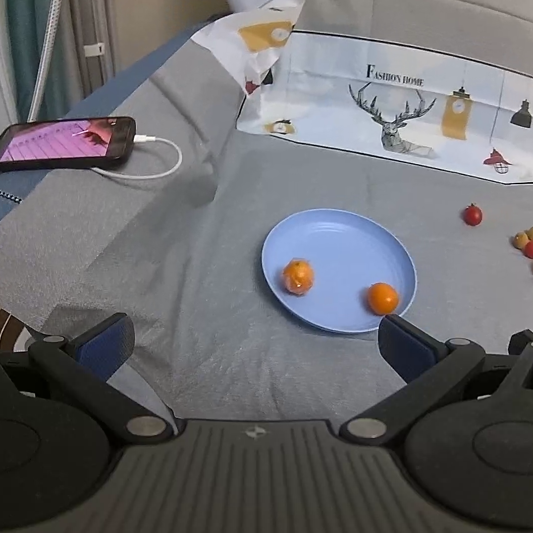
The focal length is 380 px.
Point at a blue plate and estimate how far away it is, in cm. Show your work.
Location: (352, 254)
Edges: (264, 244), (413, 298)
Apparent size = √((413 − 264)² + (298 − 244)²) = 158 px
True size ≈ 19.5 cm
Depth = focal length × true size ÷ apparent size = 380 × 19.5 ÷ 158 = 46.9 cm
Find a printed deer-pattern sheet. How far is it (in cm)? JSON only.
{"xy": [405, 104], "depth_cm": 72.7}
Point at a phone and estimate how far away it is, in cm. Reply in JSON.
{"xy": [97, 140], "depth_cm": 34.2}
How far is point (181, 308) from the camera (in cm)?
40.7
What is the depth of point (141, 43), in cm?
97.4
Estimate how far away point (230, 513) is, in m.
0.041
